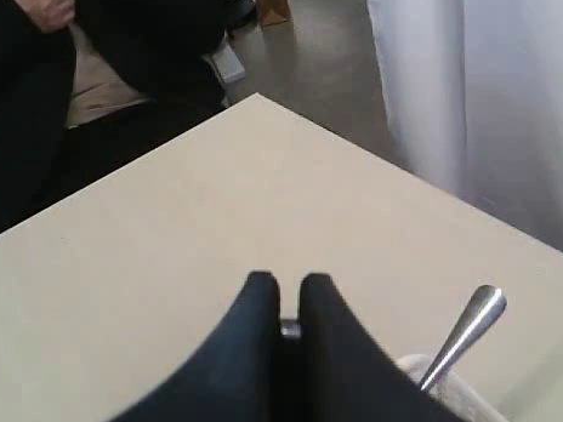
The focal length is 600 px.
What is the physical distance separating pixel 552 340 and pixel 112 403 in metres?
0.34

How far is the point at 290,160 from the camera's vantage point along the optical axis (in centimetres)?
68.8

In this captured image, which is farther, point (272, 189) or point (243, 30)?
point (243, 30)

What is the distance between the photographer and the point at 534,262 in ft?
1.69

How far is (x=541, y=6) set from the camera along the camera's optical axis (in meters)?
0.72

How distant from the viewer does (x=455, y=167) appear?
40.36 inches

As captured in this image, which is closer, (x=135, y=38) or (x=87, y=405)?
(x=87, y=405)

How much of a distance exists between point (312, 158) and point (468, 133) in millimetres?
408

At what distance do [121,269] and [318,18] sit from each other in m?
2.39

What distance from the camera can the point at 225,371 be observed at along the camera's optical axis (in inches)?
3.17

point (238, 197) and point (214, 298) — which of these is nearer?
point (214, 298)

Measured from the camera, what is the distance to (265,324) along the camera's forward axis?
0.310 feet

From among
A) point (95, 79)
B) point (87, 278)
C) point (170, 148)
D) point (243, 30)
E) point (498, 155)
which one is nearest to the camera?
point (87, 278)

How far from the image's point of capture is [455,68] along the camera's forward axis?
0.91 m

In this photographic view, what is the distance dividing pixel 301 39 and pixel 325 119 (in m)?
0.70

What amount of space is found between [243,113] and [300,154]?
0.454 feet

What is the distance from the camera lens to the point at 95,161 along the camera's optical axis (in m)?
1.02

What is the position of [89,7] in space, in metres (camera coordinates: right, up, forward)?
(-0.343, 0.362, 1.044)

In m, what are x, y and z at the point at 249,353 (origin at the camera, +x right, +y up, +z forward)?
(-0.005, -0.020, 0.086)

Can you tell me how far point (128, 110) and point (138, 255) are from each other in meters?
0.56

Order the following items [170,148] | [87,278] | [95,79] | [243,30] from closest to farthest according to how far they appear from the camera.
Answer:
[87,278] → [170,148] → [95,79] → [243,30]

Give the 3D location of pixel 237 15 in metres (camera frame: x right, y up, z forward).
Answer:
(-0.219, 0.967, 2.892)

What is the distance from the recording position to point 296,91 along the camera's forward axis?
2.31 m
